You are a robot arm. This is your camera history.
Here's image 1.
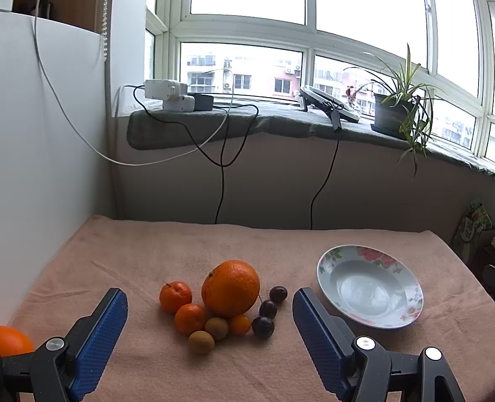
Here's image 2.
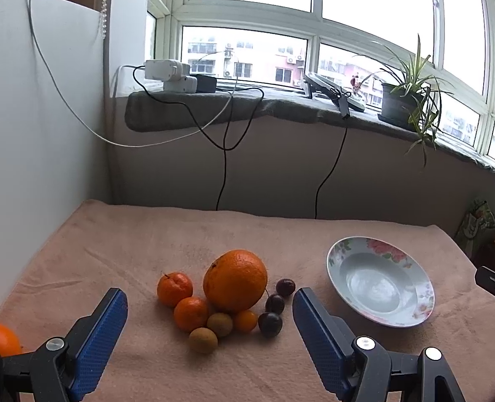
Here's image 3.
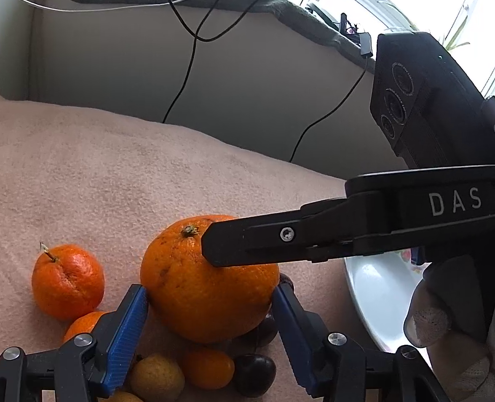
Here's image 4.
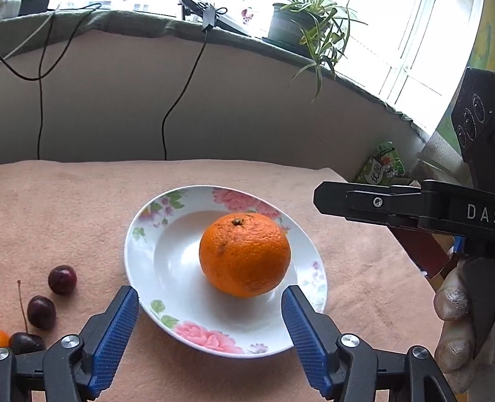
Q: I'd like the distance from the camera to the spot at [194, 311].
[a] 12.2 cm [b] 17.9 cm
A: [b]
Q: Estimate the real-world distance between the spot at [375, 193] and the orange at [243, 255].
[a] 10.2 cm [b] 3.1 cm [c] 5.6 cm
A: [a]
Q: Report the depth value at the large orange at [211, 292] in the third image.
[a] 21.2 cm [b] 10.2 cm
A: [b]
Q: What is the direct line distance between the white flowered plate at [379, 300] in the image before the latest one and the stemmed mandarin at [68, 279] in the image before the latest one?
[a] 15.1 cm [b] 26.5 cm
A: [b]
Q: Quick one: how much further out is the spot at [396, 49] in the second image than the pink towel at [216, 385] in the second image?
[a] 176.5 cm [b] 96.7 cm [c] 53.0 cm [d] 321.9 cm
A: [b]
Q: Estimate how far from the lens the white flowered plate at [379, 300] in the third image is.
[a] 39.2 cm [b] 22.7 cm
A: [b]
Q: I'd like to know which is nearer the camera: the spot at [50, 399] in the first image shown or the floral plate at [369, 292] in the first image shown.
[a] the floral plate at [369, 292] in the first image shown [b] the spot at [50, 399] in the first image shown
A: [b]
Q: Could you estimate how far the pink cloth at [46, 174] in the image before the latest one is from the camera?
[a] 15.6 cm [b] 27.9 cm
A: [a]
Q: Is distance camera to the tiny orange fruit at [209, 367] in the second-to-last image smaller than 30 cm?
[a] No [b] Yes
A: [b]
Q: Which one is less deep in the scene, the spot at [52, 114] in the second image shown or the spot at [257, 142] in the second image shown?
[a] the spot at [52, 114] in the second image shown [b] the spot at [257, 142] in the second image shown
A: [a]
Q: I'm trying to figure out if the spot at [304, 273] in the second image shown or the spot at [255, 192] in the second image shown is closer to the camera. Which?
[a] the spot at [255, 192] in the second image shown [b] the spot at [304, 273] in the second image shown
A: [b]
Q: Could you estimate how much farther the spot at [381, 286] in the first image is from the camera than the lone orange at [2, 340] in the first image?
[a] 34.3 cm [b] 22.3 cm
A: [b]
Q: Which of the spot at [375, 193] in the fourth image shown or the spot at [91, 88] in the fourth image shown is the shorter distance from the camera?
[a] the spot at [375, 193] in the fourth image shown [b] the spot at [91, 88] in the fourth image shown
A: [a]
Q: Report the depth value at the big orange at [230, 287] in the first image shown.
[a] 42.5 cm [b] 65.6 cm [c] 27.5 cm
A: [c]
